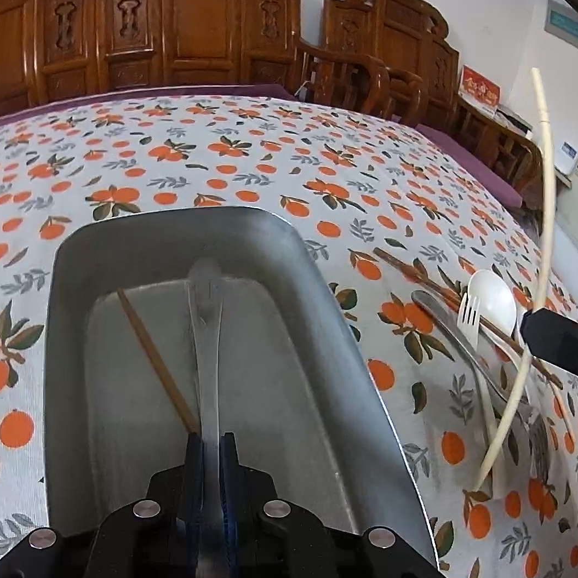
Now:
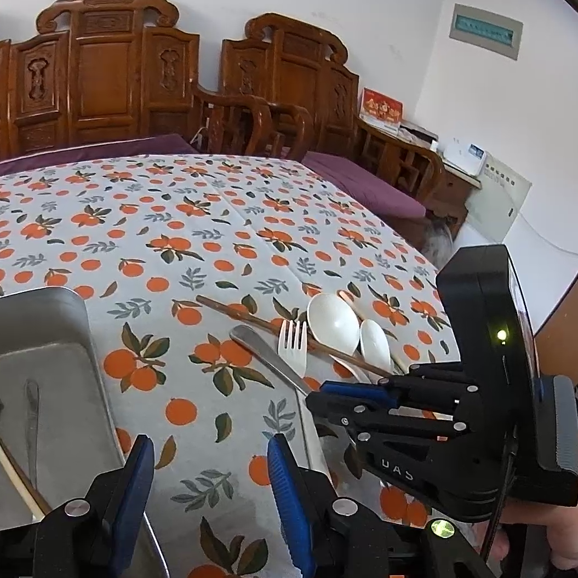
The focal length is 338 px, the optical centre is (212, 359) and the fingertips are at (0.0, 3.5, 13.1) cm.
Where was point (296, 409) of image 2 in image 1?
[474, 386]
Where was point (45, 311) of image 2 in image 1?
[229, 232]
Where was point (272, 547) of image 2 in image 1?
[456, 529]
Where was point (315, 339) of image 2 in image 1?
[481, 317]
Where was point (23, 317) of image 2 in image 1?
[200, 236]
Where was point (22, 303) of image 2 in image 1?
[201, 219]
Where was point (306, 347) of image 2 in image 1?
[478, 324]
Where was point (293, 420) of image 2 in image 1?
[472, 398]
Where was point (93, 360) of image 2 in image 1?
[286, 299]
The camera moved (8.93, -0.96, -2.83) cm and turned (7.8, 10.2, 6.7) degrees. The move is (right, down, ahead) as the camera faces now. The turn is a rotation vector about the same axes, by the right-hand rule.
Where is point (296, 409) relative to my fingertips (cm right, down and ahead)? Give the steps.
In image 1: (474, 386)
Lens distortion: too large to triangulate
Depth by eye ~ 23.9 cm
Right of the camera ~ 6.2 cm
Down from the camera ~ 3.6 cm
From the fingertips = (right, down, depth) - fingertips = (6.2, 3.6, 23.9) - (0.0, 3.5, 13.1) = (6.2, 0.1, 10.8) cm
Between the fingers? no
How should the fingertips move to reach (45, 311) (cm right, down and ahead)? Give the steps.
In image 1: (229, 232)
Lens distortion: too large to triangulate
Depth by eye ~ 21.7 cm
Right of the camera ~ -11.9 cm
Down from the camera ~ -3.4 cm
From the fingertips = (right, down, depth) - fingertips = (-11.9, -3.4, 21.7) - (0.0, 3.5, 13.1) = (-11.9, -6.9, 8.6) cm
Between the fingers? no
